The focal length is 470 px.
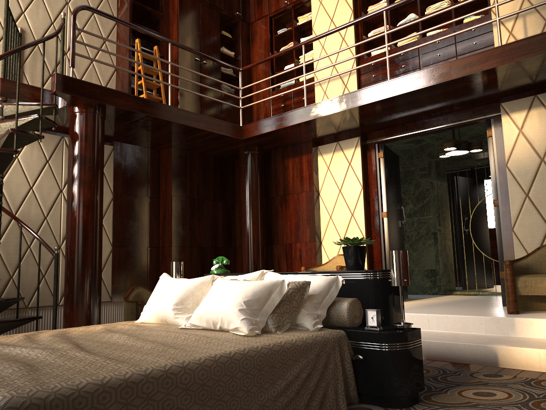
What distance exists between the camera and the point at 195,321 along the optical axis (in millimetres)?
2429

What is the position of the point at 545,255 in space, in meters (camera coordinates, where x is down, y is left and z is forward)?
(0.42, -2.26, 3.92)

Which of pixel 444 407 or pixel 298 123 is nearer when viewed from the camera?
pixel 444 407

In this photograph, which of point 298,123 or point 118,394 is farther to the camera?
point 298,123

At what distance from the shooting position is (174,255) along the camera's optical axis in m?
5.64

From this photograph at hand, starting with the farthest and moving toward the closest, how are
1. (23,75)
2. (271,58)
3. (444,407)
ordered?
1. (271,58)
2. (23,75)
3. (444,407)

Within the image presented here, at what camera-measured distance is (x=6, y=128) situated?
13.1ft

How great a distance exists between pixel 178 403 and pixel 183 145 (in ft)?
14.7

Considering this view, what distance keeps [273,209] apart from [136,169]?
174cm

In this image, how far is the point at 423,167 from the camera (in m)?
6.52

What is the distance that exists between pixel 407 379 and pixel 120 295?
3866 mm

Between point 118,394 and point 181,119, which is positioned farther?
point 181,119

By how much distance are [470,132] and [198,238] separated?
366 centimetres

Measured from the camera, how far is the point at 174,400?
1.56m

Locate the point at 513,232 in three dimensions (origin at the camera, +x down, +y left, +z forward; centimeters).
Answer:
(25, -215, 423)

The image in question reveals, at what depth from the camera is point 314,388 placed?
2.10 m

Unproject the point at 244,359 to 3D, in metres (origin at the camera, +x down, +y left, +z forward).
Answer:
(0.60, 0.11, 1.83)

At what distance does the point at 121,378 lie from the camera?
1.45 meters

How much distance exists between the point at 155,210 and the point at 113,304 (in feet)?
3.98

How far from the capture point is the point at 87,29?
17.7 ft

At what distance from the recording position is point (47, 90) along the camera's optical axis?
4320 millimetres

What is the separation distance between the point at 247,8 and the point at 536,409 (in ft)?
20.1

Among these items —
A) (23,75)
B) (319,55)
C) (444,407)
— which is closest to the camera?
(444,407)
